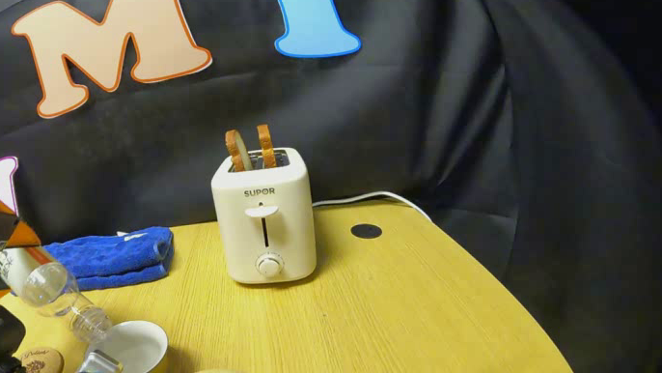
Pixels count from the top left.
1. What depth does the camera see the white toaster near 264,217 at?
358 millimetres
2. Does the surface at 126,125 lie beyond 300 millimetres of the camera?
yes
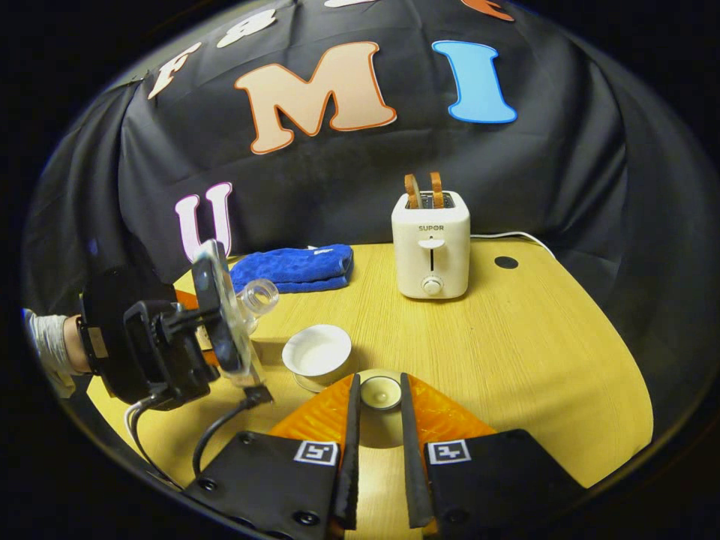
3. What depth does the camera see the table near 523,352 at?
250 millimetres
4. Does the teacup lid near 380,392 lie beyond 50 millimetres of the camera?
yes
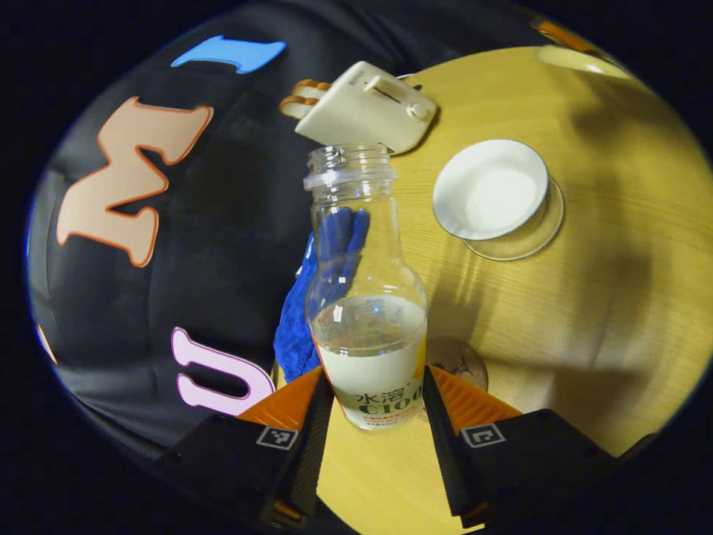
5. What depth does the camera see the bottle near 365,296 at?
90 millimetres
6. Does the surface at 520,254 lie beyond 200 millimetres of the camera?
no
